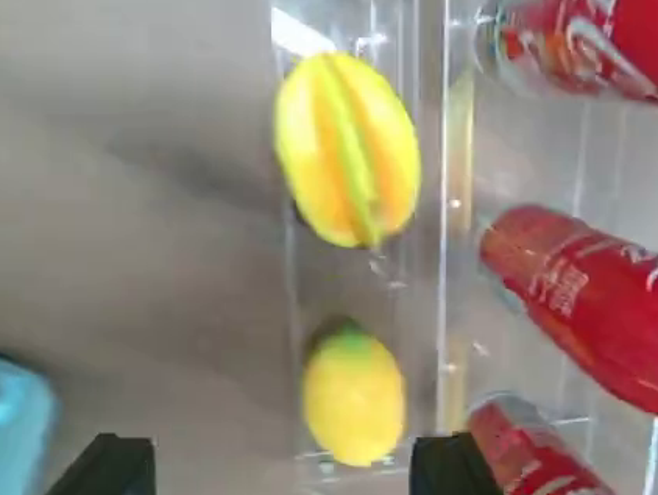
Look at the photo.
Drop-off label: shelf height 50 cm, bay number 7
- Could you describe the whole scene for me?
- Two yellow fruits, one of them ribbed, sit in a clear container near the middle of a brownish-grey surface. To the right, red drink containers with white markings lie in another clear section. A light blue object peeks in at the left edge, and two dark gripper fingers show at the bottom.
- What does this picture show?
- It's a slightly blurry view from a gripper looking down at yellow fruits and red drink containers in clear bins.
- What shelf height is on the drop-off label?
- The shelf height on the label is 50 cm.
- In this picture, how far from the camera is the larger ribbed yellow fruit at pixel column 348, row 167?
- ~0.293 metres
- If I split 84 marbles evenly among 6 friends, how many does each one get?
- Each friend gets 14 marbles.
- I'd like to know which is nearer the camera: the small round yellow fruit at pixel column 354, row 397 or pixel column 133, row 466.
- pixel column 133, row 466
- How much extra depth does pixel column 491, row 128 have over pixel column 80, row 0?
- ~0.055 metres
- What's the front-to-back distance from pixel column 301, row 116 to pixel column 389, row 470, relative to the camera?
- ~0.124 metres
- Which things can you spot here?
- Two yellow fruits, red bottles or cans, clear bins, a light blue object, dark gripper fingers
